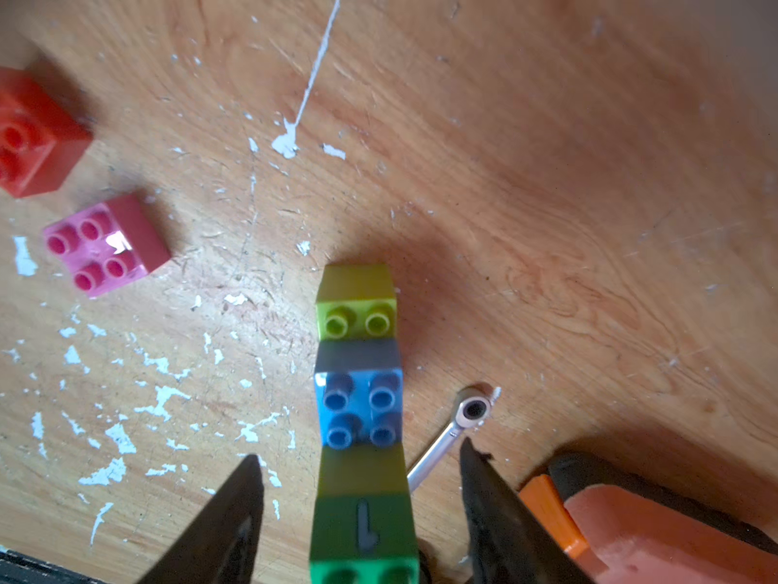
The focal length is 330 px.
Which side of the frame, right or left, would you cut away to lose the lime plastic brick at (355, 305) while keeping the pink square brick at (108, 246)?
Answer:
Right
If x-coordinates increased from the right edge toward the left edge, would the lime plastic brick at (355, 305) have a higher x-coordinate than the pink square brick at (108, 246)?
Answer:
No
